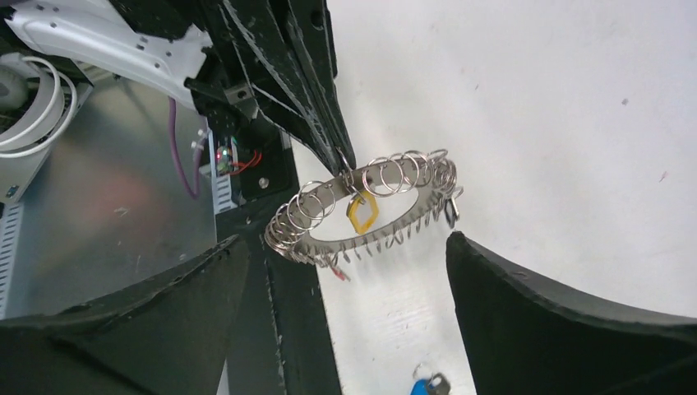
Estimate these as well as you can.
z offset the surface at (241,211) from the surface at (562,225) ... 9.0 centimetres.
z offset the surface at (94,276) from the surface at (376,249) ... 6.8 centimetres.
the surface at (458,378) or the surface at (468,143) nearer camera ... The surface at (458,378).
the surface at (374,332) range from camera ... 38.7 centimetres.
